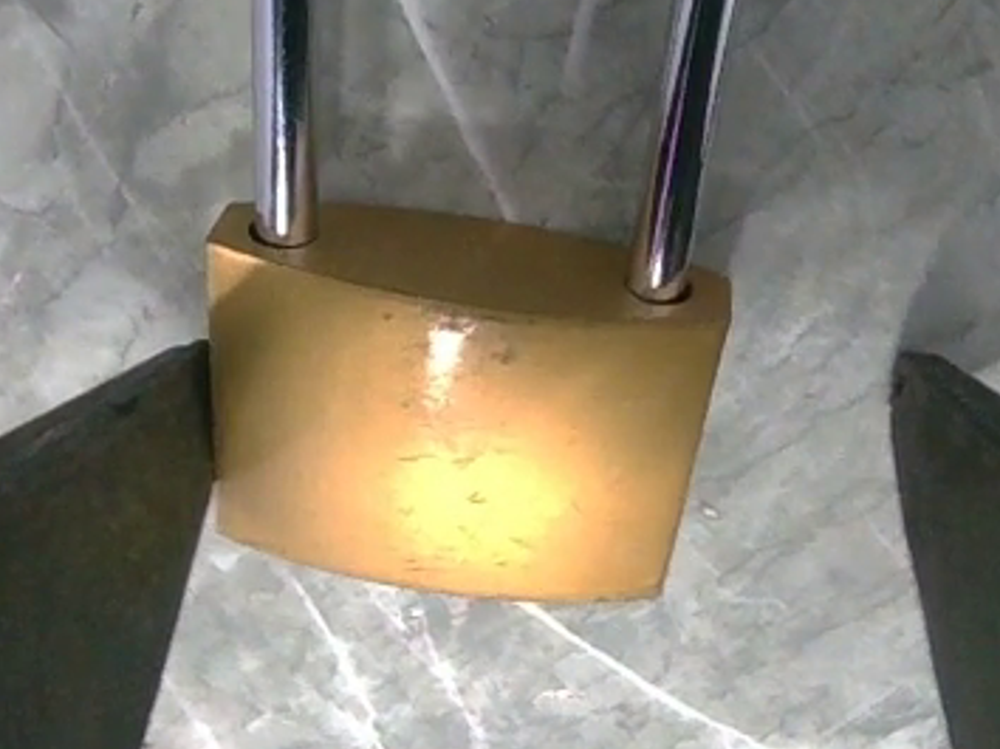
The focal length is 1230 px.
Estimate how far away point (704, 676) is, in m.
0.18
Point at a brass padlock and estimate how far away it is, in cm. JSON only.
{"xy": [464, 380], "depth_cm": 13.1}
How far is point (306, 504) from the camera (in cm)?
14.1
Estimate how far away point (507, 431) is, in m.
0.13
